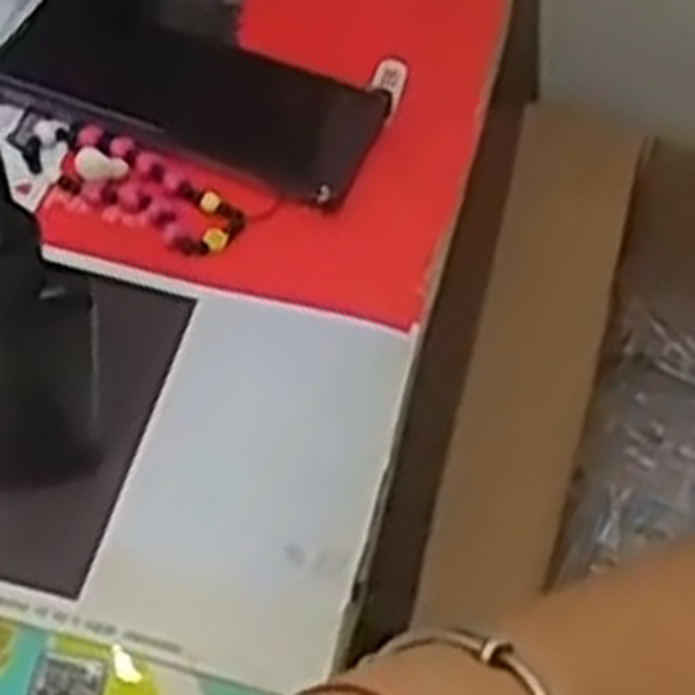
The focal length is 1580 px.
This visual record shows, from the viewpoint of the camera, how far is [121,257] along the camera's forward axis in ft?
2.006

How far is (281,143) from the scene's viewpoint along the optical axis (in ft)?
2.206

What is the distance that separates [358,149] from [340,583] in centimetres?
22.2

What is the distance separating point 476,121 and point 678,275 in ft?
0.835

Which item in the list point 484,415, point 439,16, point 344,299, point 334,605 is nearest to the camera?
point 334,605

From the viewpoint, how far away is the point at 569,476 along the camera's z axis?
86.0 cm

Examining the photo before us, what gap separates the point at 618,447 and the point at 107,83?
370 millimetres

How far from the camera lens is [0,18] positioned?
693 mm

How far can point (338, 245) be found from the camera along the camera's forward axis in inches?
24.89

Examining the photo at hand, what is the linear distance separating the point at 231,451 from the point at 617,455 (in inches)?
14.79

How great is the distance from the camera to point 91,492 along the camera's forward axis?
541 millimetres

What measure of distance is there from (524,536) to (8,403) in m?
0.380

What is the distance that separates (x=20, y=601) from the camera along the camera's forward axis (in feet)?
1.660

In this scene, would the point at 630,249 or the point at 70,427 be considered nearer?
the point at 70,427

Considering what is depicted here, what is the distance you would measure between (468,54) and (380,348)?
0.616ft

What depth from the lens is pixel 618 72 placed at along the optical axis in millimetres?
936

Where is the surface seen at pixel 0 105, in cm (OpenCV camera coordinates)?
(-14.7, -10.2, 66.1)

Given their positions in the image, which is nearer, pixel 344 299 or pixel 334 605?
pixel 334 605

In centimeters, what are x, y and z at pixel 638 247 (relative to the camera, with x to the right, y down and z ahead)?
(16.1, -5.6, 88.6)

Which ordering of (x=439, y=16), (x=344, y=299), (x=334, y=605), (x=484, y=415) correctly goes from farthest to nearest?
(x=484, y=415), (x=439, y=16), (x=344, y=299), (x=334, y=605)

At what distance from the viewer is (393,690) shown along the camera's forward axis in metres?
0.339

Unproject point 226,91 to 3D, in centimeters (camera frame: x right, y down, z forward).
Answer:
(-5.3, -11.2, 68.6)

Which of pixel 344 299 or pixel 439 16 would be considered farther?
pixel 439 16
